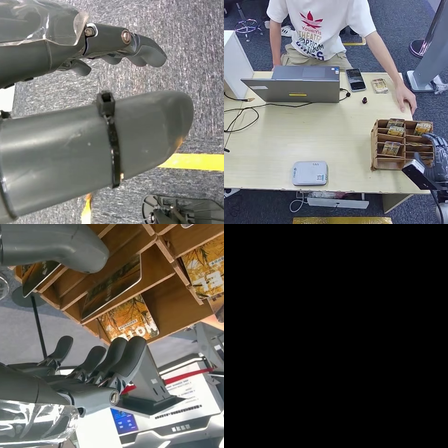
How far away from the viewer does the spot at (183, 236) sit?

0.14 m or so.

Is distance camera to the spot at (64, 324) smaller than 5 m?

yes

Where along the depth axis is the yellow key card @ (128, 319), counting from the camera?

Roughly 0.20 m.

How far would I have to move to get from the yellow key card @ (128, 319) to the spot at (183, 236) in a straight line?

Looks like 0.08 m.

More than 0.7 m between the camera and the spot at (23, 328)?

yes

